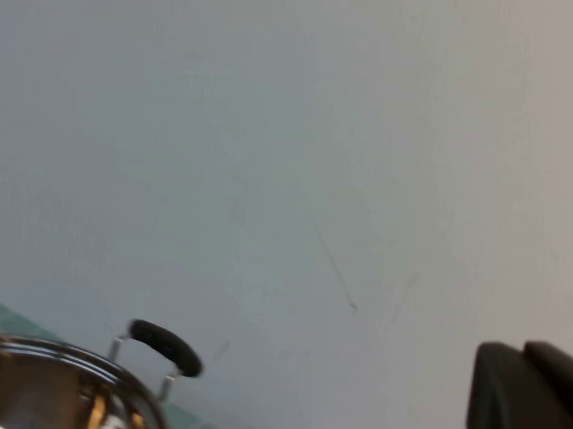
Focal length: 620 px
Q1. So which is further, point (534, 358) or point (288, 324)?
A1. point (288, 324)

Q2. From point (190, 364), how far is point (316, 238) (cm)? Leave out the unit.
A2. 20.1

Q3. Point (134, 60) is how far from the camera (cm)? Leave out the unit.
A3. 68.9

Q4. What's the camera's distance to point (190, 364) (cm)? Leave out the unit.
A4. 50.1

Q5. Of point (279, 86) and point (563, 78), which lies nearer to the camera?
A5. point (563, 78)

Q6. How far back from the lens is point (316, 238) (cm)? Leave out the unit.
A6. 64.0

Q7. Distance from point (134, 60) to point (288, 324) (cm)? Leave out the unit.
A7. 33.7

